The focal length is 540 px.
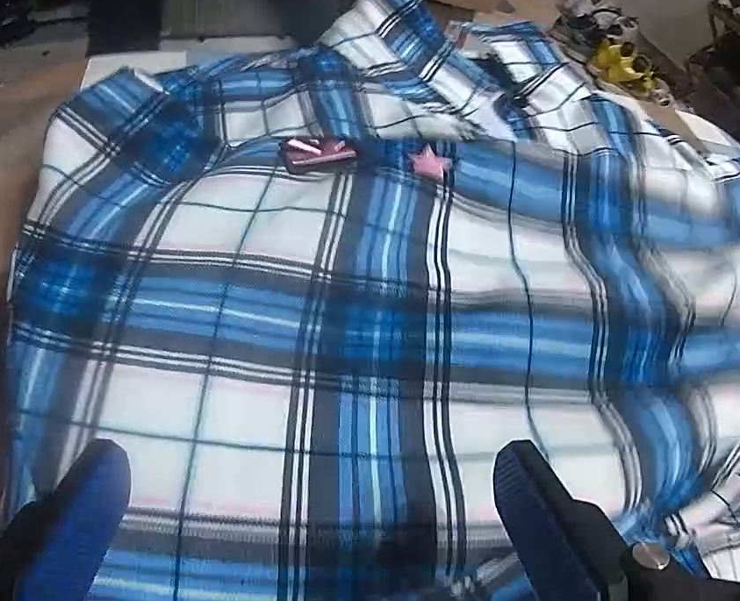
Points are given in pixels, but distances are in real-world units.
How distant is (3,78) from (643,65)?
64.76 inches

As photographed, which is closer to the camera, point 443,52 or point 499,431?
point 499,431

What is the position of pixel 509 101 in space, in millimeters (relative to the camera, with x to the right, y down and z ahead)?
(96, -133, 335)

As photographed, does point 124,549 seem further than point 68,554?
Yes

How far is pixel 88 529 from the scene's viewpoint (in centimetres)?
8.3

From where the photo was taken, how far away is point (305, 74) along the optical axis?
11.49 inches

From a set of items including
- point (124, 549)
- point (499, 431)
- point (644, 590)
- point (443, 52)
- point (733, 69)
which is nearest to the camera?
point (644, 590)

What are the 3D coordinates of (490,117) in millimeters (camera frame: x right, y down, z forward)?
(80, -118, 328)

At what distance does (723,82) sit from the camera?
1.154m

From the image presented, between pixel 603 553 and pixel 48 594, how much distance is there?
0.293ft

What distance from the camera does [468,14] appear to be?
43.29 inches

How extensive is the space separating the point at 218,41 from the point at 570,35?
1043mm

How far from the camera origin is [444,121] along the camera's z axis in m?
0.295

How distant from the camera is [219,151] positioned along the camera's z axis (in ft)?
0.833

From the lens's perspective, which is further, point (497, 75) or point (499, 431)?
point (497, 75)

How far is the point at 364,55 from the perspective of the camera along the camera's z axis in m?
0.315

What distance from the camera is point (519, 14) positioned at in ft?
5.111

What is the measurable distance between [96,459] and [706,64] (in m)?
1.665

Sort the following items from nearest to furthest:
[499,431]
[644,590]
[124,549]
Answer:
[644,590], [124,549], [499,431]

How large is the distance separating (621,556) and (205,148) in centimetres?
24.4

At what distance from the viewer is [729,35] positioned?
44.20 inches

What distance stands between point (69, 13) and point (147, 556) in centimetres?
144.2

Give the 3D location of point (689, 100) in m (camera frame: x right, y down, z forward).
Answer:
(0.970, -0.590, 1.321)
